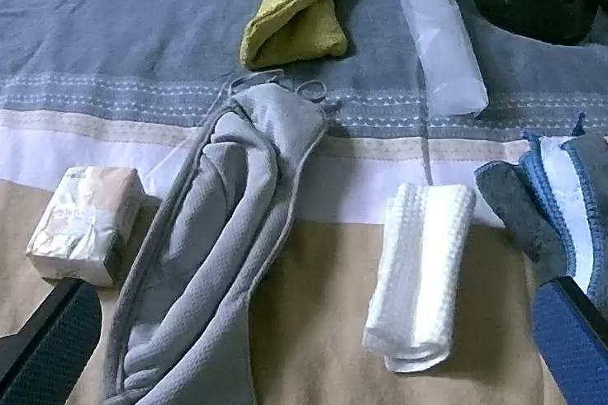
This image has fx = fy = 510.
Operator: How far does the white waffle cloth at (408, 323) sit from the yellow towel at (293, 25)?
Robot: 0.261 metres
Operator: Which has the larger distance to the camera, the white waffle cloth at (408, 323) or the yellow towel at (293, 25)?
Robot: The yellow towel
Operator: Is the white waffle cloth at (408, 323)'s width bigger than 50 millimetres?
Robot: No
